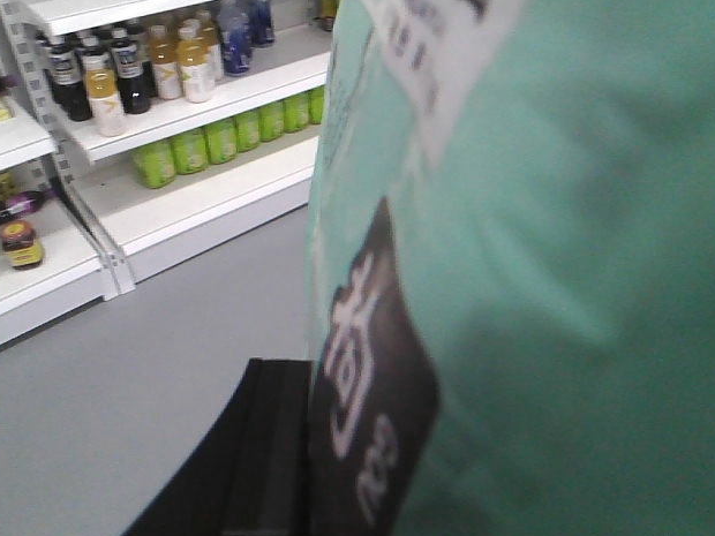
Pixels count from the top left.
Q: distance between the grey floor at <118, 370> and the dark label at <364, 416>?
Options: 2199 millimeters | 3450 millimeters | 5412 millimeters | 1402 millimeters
1402 millimeters
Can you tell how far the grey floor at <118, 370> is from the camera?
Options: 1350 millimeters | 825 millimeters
1350 millimeters
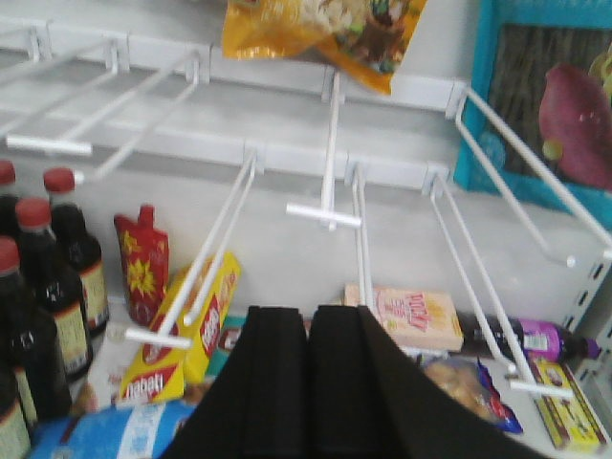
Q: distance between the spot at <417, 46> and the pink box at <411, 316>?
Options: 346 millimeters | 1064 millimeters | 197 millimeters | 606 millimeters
346 millimeters
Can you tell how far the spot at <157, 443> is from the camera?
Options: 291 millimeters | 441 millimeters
441 millimeters
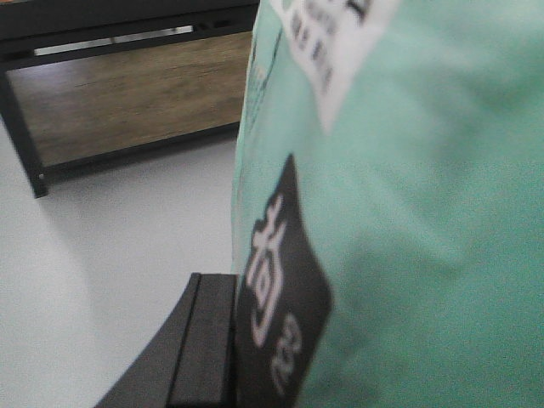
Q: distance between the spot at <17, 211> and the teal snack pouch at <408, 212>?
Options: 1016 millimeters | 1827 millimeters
1827 millimeters
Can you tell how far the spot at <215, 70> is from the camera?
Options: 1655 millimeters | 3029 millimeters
1655 millimeters
